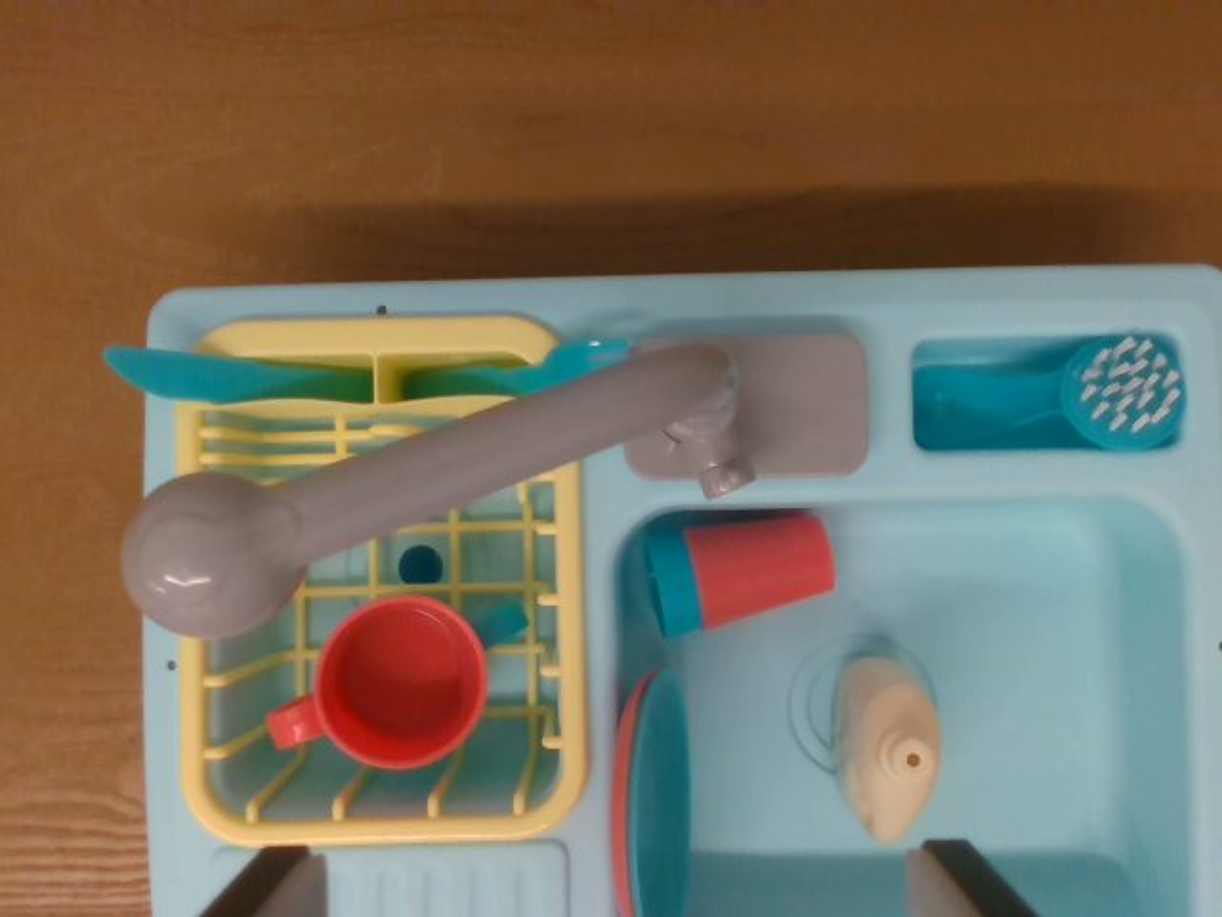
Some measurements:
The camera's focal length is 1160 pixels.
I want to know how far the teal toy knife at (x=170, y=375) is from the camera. Around 0.390 metres.
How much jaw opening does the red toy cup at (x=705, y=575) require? Around 0.036 metres.
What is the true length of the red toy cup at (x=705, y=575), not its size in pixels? Around 0.072 metres.
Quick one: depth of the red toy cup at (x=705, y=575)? Around 0.435 metres.
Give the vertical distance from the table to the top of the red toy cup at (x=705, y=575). Around 0.080 metres.
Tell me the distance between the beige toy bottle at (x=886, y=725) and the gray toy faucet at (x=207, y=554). Around 0.247 metres.
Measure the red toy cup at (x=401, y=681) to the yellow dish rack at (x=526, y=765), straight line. Around 0.057 metres.
